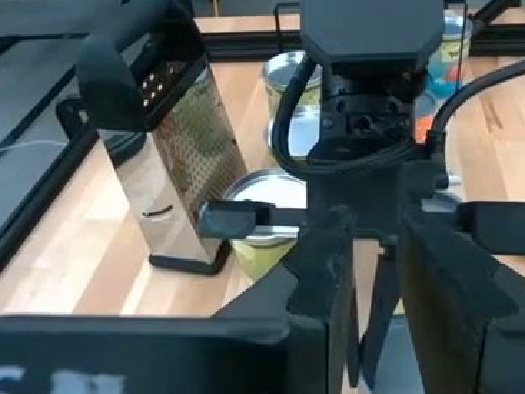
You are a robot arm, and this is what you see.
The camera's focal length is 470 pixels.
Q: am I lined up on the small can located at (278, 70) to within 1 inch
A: No.
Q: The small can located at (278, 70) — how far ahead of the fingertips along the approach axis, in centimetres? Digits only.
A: 36.3
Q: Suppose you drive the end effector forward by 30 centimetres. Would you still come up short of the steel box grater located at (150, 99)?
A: No.
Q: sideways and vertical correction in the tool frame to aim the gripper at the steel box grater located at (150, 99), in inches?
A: left by 5.8, down by 1.4
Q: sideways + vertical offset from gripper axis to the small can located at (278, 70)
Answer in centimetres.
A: left by 6.2, down by 3.7
